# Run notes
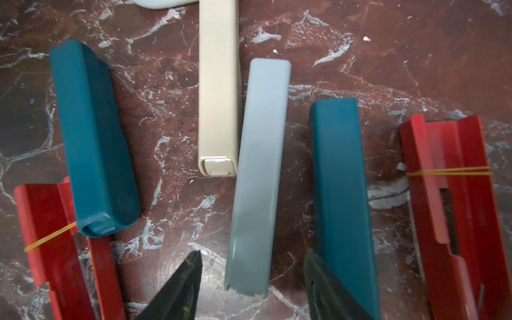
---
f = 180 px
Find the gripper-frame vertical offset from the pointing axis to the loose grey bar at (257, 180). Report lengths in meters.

0.027 m up in the wrist view.

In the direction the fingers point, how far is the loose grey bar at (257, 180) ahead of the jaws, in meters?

Around 0.031 m to go.

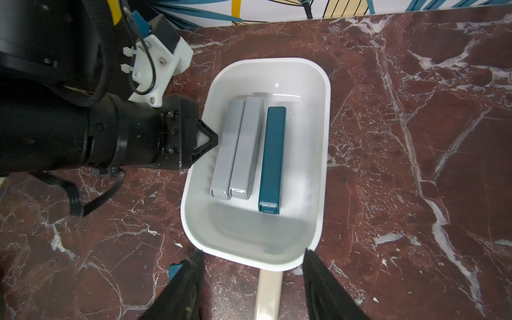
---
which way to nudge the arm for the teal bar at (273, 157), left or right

Should be right.

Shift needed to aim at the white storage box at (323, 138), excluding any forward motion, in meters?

The offset is 0.081 m right and 0.015 m up.

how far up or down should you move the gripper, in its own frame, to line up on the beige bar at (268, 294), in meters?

You need 0.132 m down.

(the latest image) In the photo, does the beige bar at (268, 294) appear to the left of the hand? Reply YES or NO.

NO

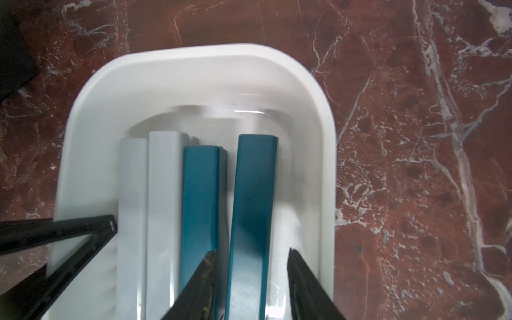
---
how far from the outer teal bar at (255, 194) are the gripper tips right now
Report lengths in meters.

0.038 m from the fingertips.

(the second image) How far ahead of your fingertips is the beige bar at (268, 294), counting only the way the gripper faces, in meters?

Close to 0.056 m.

